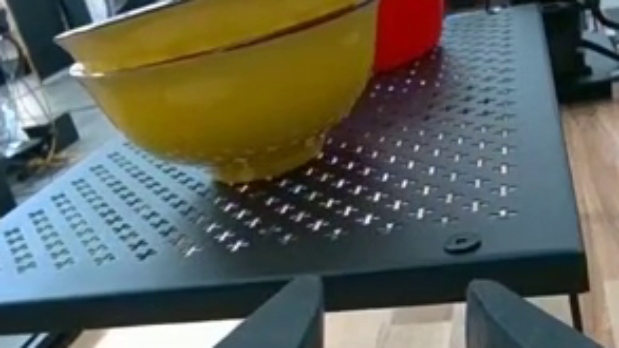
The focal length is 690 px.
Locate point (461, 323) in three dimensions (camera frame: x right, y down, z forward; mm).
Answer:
(89, 88, 392)

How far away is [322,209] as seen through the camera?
0.22 m

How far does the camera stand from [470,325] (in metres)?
0.10

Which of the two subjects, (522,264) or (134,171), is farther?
(134,171)

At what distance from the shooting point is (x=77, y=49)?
247mm

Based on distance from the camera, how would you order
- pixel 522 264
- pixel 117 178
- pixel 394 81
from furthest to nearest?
pixel 394 81
pixel 117 178
pixel 522 264

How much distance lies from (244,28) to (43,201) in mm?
141

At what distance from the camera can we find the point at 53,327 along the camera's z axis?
0.21m

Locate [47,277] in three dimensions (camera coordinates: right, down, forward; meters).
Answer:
(-0.085, 0.034, 0.226)

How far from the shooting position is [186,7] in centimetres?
22.5

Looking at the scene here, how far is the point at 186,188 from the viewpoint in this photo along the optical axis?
277 millimetres

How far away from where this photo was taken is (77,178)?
33.0 centimetres

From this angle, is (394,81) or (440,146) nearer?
(440,146)

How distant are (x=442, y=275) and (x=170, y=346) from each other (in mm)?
315

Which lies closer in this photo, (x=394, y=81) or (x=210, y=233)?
(x=210, y=233)

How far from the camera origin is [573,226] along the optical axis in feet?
0.56

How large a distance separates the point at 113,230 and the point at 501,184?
139 mm

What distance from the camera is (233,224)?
0.750 feet

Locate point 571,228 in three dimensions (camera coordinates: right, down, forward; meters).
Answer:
(0.067, 0.014, 0.171)

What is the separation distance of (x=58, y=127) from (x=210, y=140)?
4.48 m

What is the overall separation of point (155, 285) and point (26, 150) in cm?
403.1

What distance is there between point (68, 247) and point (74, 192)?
6.6 cm

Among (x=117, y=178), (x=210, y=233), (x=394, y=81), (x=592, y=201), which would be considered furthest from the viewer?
(x=592, y=201)
